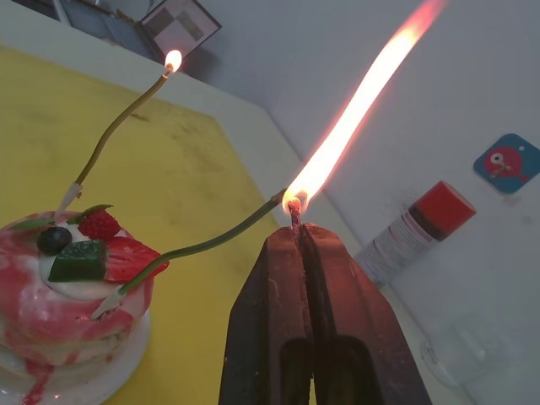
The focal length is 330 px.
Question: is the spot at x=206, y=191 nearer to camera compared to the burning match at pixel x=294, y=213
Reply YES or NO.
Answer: NO

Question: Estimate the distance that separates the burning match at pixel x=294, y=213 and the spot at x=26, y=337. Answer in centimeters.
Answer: 14.4 cm

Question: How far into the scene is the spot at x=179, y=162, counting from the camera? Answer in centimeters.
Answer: 43.5 cm

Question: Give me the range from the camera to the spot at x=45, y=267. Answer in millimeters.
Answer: 157 mm

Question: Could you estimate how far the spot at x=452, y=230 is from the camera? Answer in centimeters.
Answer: 44.9 cm

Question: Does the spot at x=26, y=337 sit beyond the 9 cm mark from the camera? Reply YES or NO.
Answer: YES

